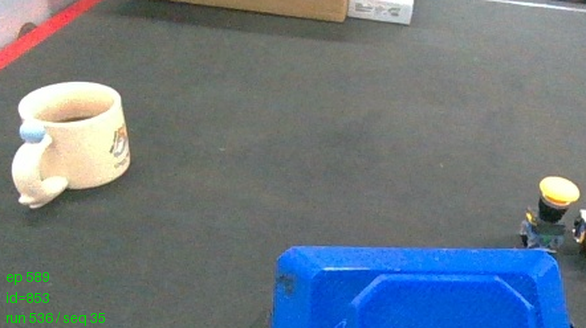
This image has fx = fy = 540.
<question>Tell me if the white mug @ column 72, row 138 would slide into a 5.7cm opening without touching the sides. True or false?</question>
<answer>false</answer>
